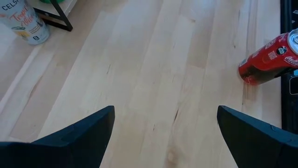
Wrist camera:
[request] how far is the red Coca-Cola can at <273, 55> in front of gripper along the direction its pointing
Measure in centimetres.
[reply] About 16.6 centimetres
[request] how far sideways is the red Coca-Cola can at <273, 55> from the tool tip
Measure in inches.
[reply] Right 8.0 inches
